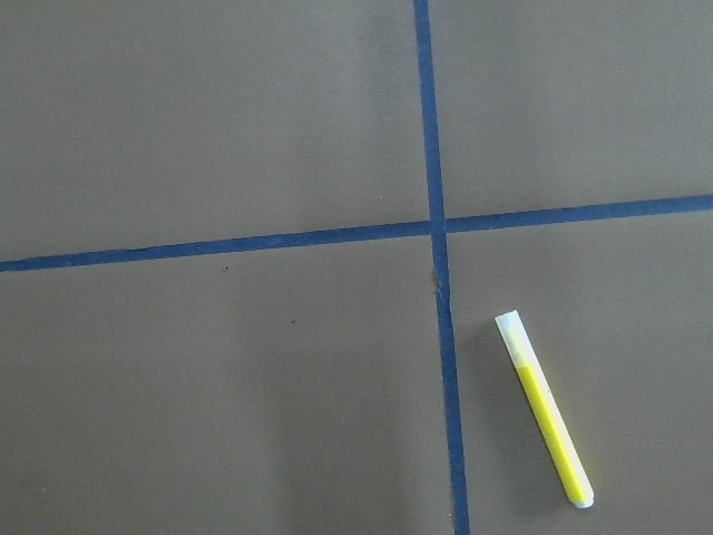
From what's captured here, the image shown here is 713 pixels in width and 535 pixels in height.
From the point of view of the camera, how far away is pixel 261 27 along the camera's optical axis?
0.39 metres

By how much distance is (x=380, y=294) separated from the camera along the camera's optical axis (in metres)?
0.37

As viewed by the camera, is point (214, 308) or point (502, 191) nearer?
point (502, 191)

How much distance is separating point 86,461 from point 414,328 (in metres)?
0.27

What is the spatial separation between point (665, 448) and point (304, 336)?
0.829 feet

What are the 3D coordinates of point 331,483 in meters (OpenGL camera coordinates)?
(-0.019, -0.154, -0.366)

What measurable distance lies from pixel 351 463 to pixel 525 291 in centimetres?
17.1

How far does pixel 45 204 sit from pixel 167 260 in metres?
0.12

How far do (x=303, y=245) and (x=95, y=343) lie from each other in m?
0.18

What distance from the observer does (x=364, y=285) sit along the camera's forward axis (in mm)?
370

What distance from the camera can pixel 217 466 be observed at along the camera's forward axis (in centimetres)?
37.9

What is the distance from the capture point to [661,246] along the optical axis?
343mm

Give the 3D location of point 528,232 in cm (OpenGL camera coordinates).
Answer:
(11.8, 2.3, -35.6)

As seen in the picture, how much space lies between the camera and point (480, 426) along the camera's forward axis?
0.35m

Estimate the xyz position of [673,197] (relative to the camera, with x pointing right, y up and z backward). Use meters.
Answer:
(0.211, 0.045, -0.344)

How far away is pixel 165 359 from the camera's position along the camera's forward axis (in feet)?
1.28

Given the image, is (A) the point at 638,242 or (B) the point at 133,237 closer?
(A) the point at 638,242

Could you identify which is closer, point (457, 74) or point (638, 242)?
point (638, 242)

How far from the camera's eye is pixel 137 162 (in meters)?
0.40

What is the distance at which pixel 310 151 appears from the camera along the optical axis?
38.2 centimetres

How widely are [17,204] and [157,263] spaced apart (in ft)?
0.43
